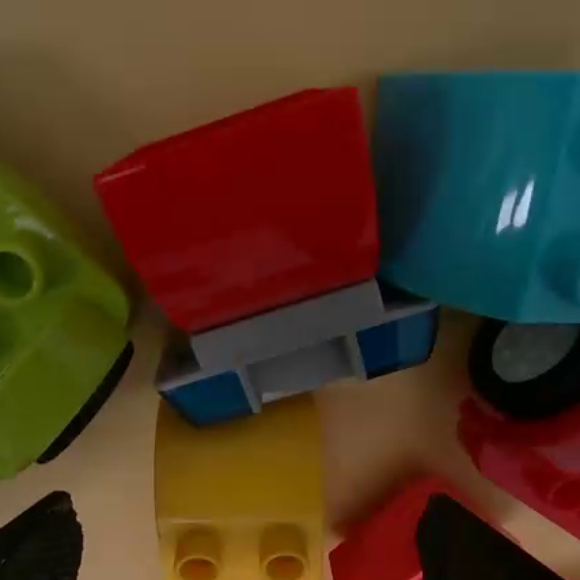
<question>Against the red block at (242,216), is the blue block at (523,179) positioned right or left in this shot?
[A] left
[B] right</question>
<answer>B</answer>
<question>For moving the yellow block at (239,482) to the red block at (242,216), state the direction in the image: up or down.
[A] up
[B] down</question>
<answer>A</answer>
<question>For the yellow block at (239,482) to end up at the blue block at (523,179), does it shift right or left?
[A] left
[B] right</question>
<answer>B</answer>
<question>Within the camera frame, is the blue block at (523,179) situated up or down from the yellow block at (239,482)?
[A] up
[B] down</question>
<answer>A</answer>
